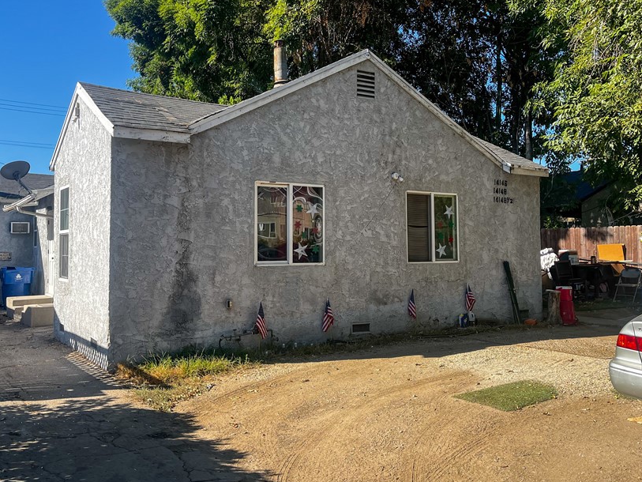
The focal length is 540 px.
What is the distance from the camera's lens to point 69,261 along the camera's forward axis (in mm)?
9587

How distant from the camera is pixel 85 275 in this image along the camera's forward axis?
8555 mm

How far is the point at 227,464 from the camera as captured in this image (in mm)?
4655

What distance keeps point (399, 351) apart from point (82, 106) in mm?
6748

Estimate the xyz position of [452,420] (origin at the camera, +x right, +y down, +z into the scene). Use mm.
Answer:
(1333, 1818, 5553)

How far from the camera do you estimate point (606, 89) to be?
1389cm

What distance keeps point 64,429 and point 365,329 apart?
5.63 meters

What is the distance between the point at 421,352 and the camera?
8883 mm

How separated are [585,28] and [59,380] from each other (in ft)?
48.8

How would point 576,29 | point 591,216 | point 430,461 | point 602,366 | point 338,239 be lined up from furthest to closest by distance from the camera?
point 591,216 → point 576,29 → point 338,239 → point 602,366 → point 430,461

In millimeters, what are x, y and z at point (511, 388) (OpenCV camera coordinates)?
(2303, 1783, 6657)

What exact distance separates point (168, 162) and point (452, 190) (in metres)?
5.87

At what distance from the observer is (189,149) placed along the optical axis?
8055mm

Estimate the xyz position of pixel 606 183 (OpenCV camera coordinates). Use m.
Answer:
(12.15, -2.46, 23.32)

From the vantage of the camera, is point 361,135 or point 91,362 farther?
point 361,135

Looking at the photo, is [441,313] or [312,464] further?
[441,313]

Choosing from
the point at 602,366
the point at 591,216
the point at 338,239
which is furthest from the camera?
the point at 591,216

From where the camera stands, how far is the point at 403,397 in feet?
20.9

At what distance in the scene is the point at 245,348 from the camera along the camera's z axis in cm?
851

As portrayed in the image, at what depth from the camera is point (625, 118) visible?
1372cm

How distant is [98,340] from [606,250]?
15851 millimetres

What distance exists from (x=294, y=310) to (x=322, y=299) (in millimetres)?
601

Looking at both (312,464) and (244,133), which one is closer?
(312,464)
